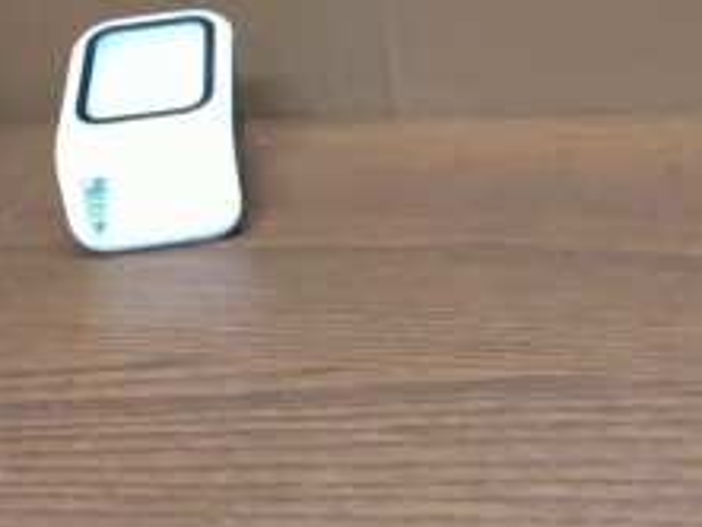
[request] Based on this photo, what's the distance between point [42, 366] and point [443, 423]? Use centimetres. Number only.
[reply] 18.3
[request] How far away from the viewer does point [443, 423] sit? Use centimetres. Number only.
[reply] 39.5
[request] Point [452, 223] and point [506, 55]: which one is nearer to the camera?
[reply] point [452, 223]
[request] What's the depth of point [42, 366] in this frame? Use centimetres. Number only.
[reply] 46.5
